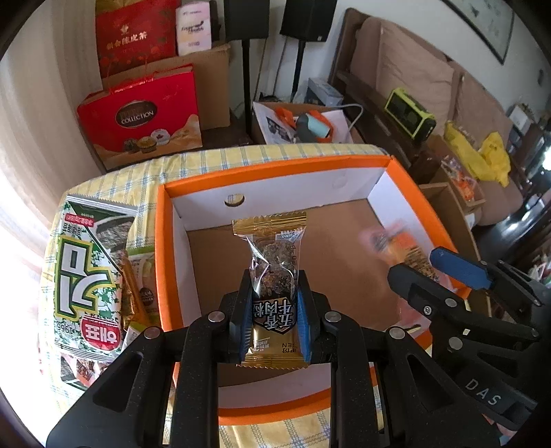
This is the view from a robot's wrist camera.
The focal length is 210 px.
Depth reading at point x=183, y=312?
12 cm
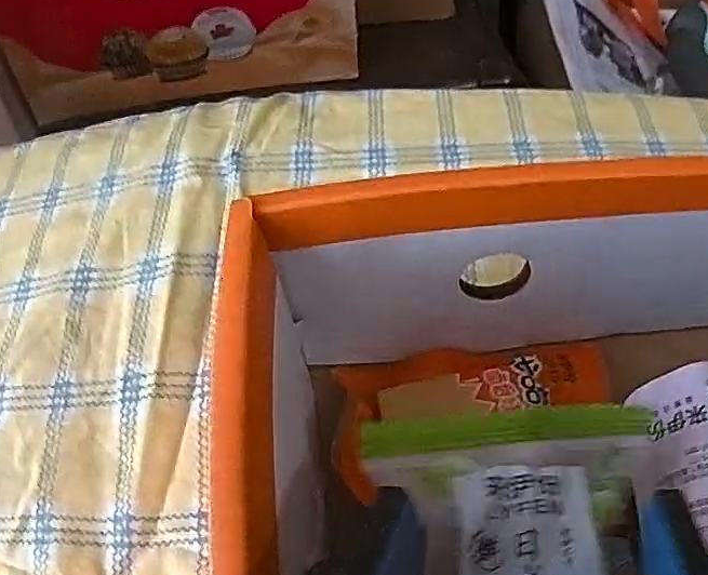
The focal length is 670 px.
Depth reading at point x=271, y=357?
14 cm
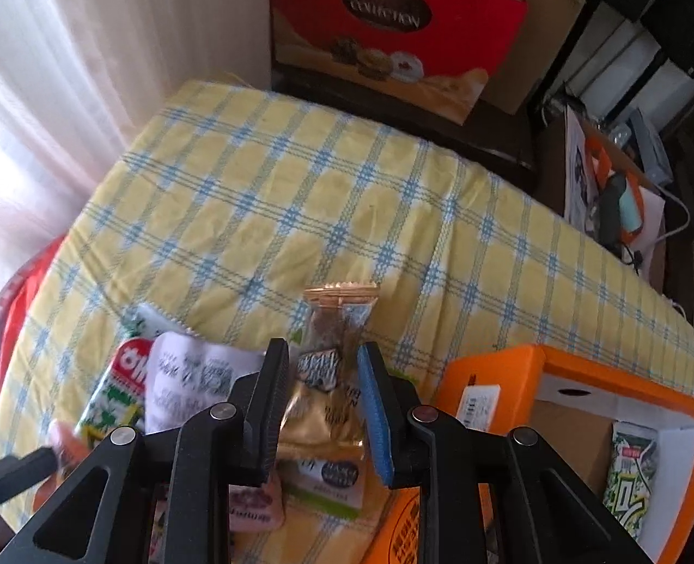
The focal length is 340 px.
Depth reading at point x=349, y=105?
44 cm
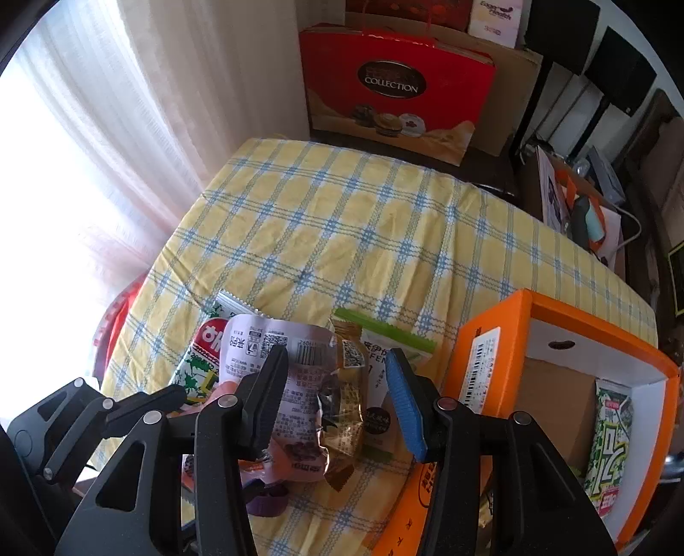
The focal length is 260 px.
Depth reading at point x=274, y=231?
19 cm
